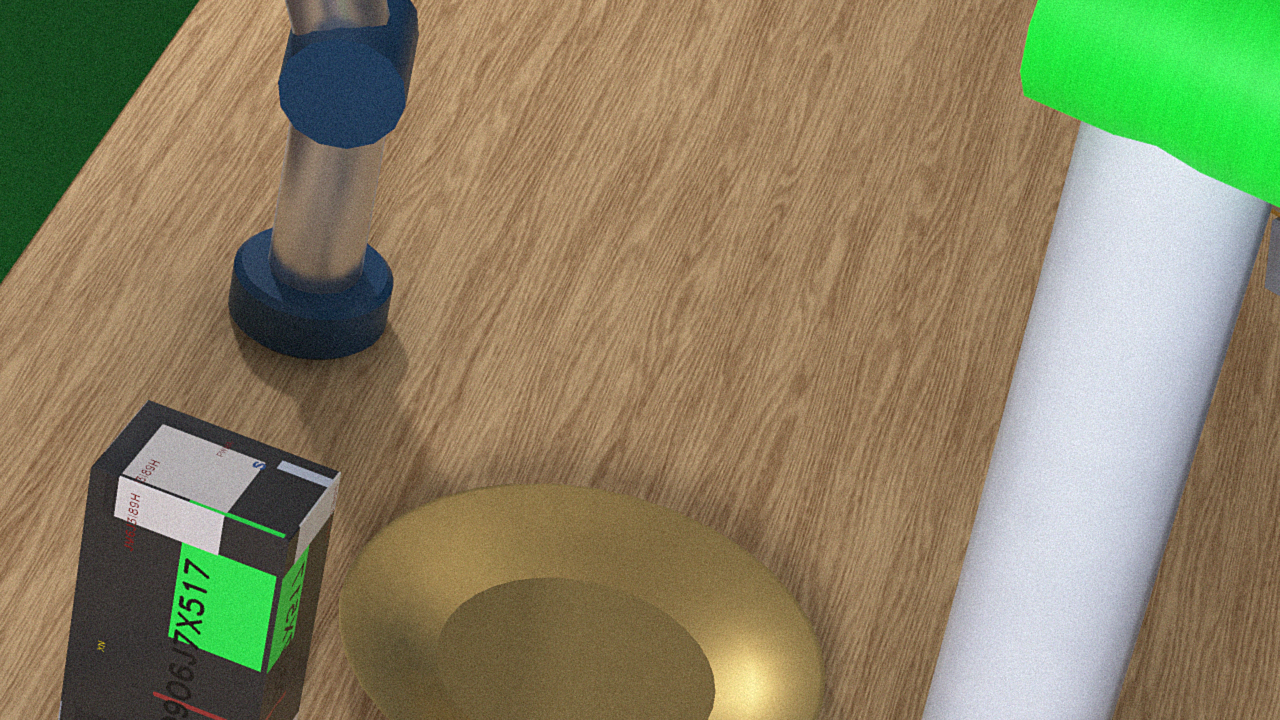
(1) What's the range from the camera to the spot at pixel 119,590? Roughly is fine.
Solution: 6 ft or so.
(2) Depth to the spot at pixel 504,539, please. Roughly is fine.
Solution: It's 7 ft away.
(3) How far into the scene is the spot at pixel 182,282, counting from the camera? Roughly is fine.
Solution: About 7 ft from the camera.
(4) Say whether the spot at pixel 272,589 sits closer to the lens than the spot at pixel 725,156 does. Return a boolean.
Solution: True
